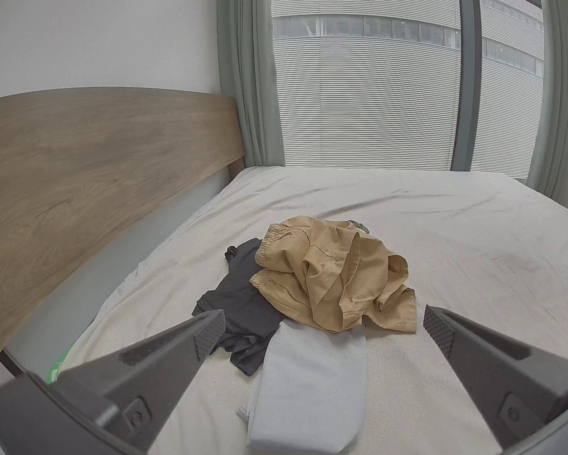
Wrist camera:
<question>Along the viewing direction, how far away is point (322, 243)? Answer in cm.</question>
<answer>approx. 40.7 cm</answer>
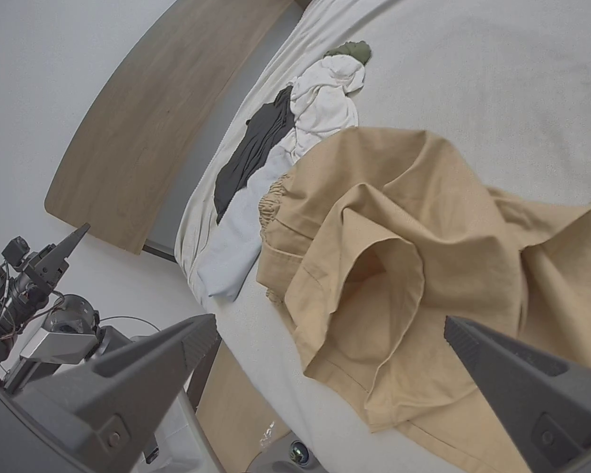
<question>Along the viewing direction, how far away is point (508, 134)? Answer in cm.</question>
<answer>approx. 16.7 cm</answer>
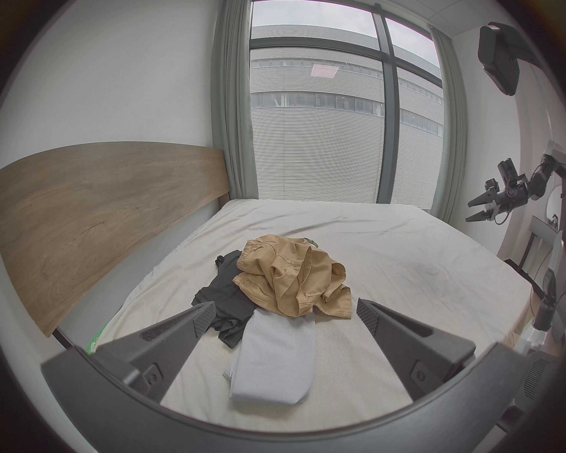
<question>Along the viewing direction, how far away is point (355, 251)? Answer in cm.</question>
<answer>approx. 62.2 cm</answer>
